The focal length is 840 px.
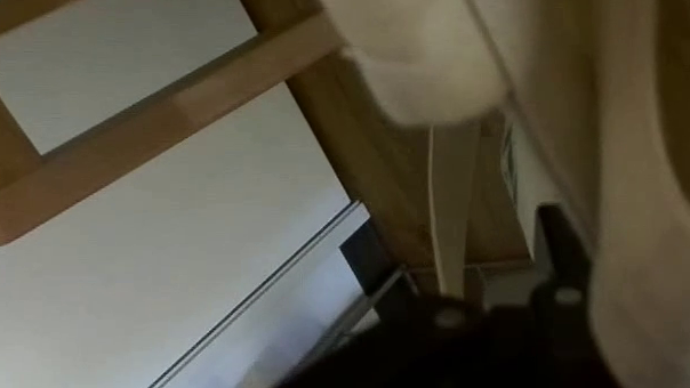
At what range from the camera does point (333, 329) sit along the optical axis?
1605 mm

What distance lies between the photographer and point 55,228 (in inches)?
50.56

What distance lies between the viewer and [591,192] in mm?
109

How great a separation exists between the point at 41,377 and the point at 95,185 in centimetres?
79.9

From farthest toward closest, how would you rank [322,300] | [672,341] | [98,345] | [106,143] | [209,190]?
[322,300] → [209,190] → [98,345] → [106,143] → [672,341]

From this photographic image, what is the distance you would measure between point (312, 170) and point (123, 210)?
0.384m

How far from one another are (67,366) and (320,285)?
485 mm

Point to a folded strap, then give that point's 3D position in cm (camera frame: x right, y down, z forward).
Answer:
[683, 329], at (3.8, 1.5, 9.0)

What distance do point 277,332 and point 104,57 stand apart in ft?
1.821

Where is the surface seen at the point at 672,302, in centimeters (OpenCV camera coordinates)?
(3.6, 1.2, 9.1)

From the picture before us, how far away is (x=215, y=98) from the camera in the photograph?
1.960 ft

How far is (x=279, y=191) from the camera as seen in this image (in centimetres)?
155.3

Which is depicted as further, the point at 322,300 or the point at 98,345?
the point at 322,300

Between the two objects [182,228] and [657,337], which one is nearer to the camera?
[657,337]

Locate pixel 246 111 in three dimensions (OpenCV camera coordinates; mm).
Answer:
(-173, -148, 1512)

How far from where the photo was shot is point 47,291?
1271mm

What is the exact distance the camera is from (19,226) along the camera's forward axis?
0.521 meters

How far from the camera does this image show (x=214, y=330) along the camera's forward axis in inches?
56.85
